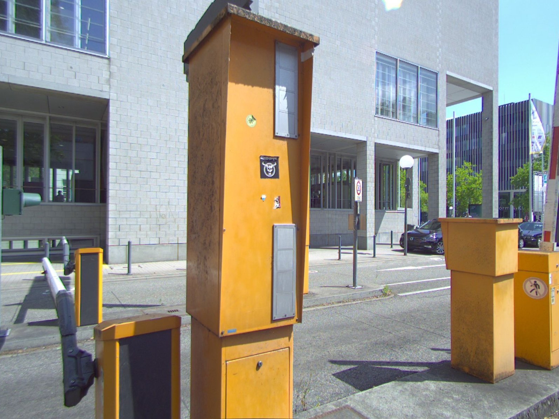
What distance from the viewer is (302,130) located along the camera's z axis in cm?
155

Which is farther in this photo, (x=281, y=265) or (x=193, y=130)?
(x=281, y=265)

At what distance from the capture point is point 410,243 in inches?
612

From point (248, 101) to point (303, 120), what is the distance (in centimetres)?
25

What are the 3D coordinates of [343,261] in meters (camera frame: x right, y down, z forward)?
(2.12, 1.65, 11.57)

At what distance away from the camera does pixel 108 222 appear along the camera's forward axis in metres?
9.96

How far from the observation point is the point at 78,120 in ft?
39.9

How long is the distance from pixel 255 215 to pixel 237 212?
1130 cm

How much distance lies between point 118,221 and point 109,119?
2.93 metres

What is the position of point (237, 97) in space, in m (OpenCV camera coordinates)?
(-0.19, -0.47, 1.51)

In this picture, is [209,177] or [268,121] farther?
[209,177]

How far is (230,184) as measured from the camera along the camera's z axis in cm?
150

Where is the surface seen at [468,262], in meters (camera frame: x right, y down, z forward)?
(1.62, 0.44, 3.06)

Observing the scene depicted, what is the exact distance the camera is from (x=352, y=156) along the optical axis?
774 inches

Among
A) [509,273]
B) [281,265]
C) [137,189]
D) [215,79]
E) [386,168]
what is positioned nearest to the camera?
[215,79]

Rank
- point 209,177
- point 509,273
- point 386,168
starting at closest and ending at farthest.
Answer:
point 209,177 < point 509,273 < point 386,168

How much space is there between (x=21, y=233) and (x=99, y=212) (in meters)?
2.42

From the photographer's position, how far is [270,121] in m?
1.27

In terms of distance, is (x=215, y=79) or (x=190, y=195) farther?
(x=190, y=195)

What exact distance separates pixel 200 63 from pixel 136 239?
10.0 m

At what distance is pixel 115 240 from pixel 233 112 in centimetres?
988

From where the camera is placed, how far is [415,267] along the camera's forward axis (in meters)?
10.1

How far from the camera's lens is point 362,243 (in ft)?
52.4
